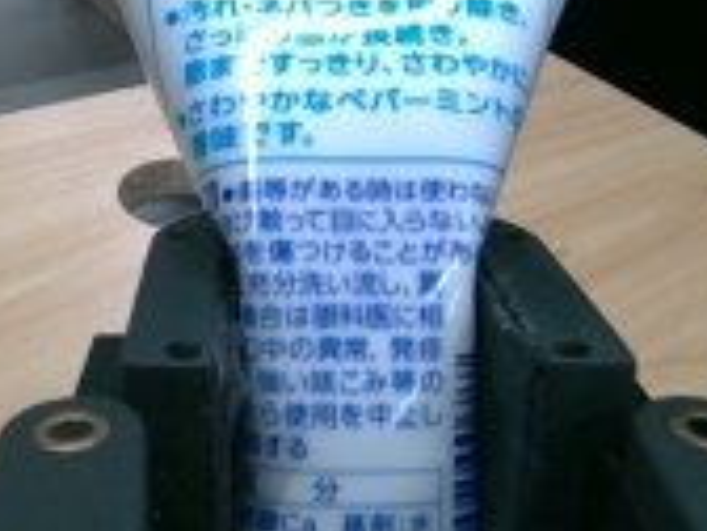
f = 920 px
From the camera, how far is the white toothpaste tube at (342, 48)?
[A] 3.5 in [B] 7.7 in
A
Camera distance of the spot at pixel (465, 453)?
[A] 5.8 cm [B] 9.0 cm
B
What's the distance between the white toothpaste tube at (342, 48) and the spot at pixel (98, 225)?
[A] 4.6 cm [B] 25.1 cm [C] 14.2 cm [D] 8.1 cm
B
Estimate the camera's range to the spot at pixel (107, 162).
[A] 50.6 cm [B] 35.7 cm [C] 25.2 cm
B
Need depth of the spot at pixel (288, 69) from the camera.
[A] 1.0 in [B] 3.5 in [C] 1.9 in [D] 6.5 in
B
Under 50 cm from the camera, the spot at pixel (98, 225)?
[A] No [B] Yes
B
